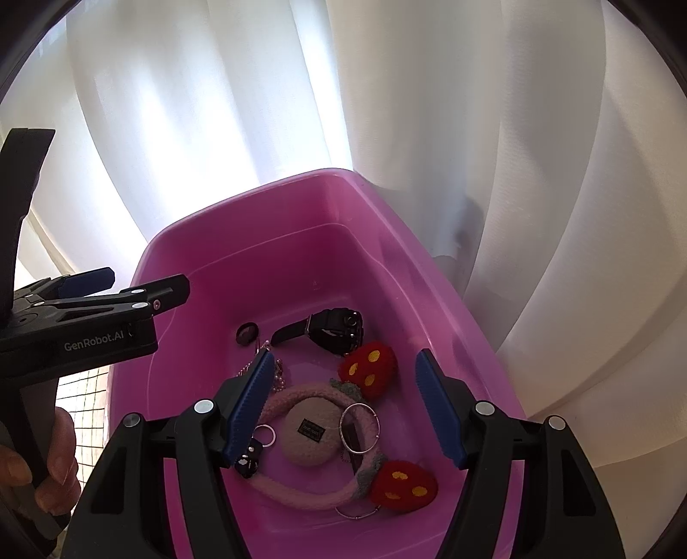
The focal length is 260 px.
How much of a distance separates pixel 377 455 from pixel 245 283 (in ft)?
0.862

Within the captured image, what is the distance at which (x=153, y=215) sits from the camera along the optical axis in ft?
0.927

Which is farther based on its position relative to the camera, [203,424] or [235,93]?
[235,93]

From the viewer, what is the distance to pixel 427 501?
170 millimetres

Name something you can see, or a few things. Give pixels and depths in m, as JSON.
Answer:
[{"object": "black watch", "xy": [331, 329], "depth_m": 0.284}, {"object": "pink plastic tub", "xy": [172, 267], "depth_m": 0.281}, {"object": "pink fuzzy headband", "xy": [301, 396], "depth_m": 0.271}]

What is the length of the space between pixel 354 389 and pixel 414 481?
113 millimetres

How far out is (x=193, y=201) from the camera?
29.6 centimetres

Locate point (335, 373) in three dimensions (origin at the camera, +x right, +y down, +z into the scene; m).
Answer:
(-0.012, 0.097, 0.310)

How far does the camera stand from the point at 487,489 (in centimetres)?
4.5

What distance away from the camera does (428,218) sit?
0.844 ft

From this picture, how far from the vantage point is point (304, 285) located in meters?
0.359

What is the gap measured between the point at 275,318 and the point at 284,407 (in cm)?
14.6

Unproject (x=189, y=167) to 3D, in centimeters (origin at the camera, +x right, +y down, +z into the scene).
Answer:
(-19.5, -15.7, 26.2)

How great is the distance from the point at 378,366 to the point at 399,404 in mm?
50

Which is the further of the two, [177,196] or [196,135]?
[177,196]

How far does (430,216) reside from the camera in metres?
0.254

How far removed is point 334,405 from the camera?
10.14 inches
